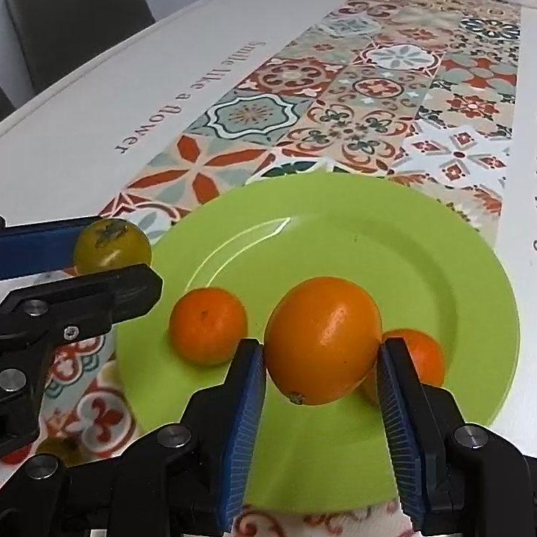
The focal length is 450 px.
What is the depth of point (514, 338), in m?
0.21
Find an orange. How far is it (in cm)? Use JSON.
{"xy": [323, 339], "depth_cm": 11.3}
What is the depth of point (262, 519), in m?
0.17
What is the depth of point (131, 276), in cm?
13.6
